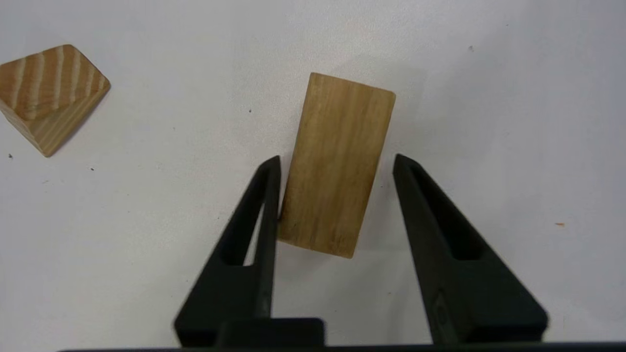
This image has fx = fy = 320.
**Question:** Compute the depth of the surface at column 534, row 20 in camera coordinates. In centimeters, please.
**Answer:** 12.1 cm.

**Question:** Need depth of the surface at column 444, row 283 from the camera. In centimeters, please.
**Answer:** Somewhere near 8.4 cm.

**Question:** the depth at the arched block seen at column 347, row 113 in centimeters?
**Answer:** Approximately 10.2 cm.

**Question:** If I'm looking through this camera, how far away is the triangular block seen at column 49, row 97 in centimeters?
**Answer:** Its depth is about 12.2 cm.

